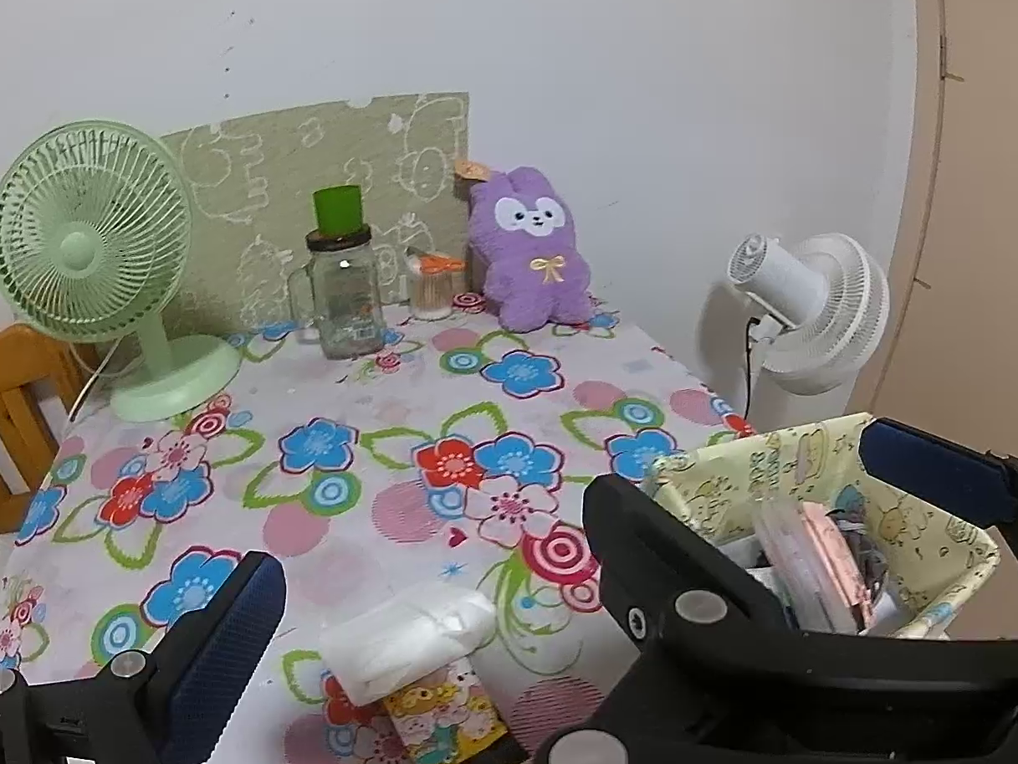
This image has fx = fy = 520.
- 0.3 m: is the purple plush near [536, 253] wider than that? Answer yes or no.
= No.
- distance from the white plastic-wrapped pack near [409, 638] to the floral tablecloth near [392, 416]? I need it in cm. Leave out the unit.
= 27
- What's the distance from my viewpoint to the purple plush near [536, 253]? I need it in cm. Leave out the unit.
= 59
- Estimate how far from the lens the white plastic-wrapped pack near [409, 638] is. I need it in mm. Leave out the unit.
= 231
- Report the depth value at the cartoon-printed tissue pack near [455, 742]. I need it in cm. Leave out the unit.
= 21
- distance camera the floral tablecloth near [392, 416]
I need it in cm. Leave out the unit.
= 47
